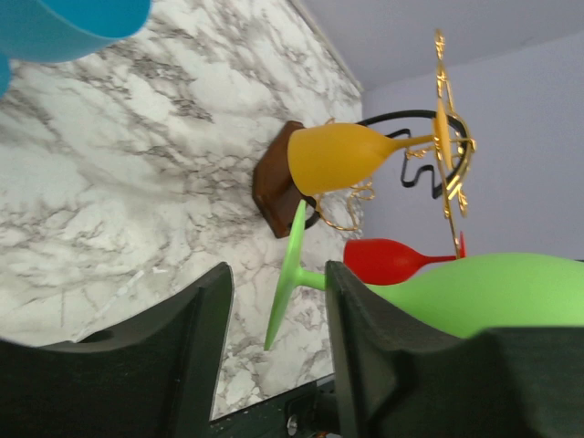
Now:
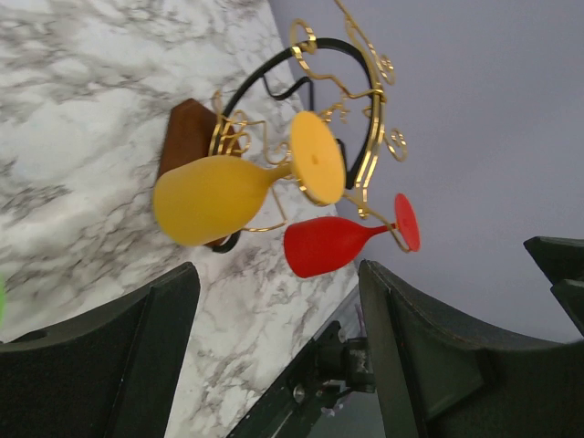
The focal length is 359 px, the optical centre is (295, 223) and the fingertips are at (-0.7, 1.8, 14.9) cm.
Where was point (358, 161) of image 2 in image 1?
[446, 180]
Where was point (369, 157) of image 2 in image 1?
[457, 179]
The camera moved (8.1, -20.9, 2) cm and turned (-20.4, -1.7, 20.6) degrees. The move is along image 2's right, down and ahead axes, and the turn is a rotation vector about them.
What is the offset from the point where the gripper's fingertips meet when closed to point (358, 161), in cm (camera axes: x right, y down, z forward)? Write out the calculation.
In image 1: (446, 180)
Lens distortion: small
Without the rotation = (446, 180) rotated by (20.4, 1.7, -20.6) degrees = (428, -25)
Shift in y = -25 − 161 = -186 px
Pixels from centre = -25 − 223 = -248 px
Depth = (focal length × move down − pixels from centre × move ahead) / shift = (359 × (-20.9) − (-248) × 2) / (-186) = (-7503.1 − (-496)) / (-186) = -7007.1 / (-186) = 37.7 cm
Right of the camera = (x − centre x) × depth / focal length = (358 − 295) × 37.7 / 359 = 6.6 cm
Down from the camera = (y − centre y) × depth / focal length = (161 − 223) × 37.7 / 359 = -6.5 cm
Offset = (right, down, depth) − fingertips = (6.6, -6.5, 37.7) − (-0.7, 1.8, 14.9) = (7.3, -8.3, 22.8) cm
If I closed now, would that point be between the fingertips? no
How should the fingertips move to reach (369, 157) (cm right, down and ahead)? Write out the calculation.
In image 1: (457, 179)
Lens distortion: small
Without the rotation = (457, 179) rotated by (20.4, 1.7, -20.6) degrees = (440, -32)
Shift in y = -32 − 157 = -189 px
Pixels from centre = -32 − 223 = -255 px
Depth = (focal length × move down − pixels from centre × move ahead) / shift = (359 × (-20.9) − (-255) × 2) / (-189) = (-7503.1 − (-510)) / (-189) = -6993.1 / (-189) = 37.0 cm
Right of the camera = (x − centre x) × depth / focal length = (369 − 295) × 37.0 / 359 = 7.6 cm
Down from the camera = (y − centre y) × depth / focal length = (157 − 223) × 37.0 / 359 = -6.8 cm
Offset = (right, down, depth) − fingertips = (7.6, -6.8, 37.0) − (-0.7, 1.8, 14.9) = (8.3, -8.6, 22.1) cm
If I closed now, would that point be between the fingertips? no
